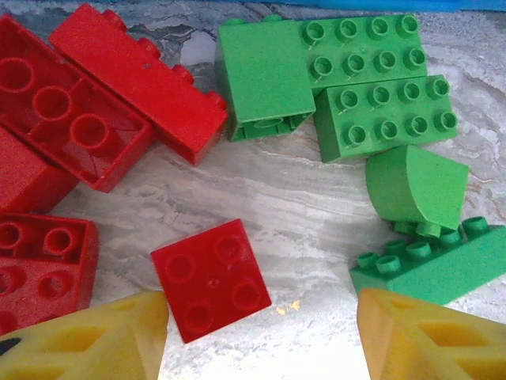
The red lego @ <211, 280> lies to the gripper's left.
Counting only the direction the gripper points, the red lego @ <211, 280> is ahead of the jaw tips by 0.009 meters.
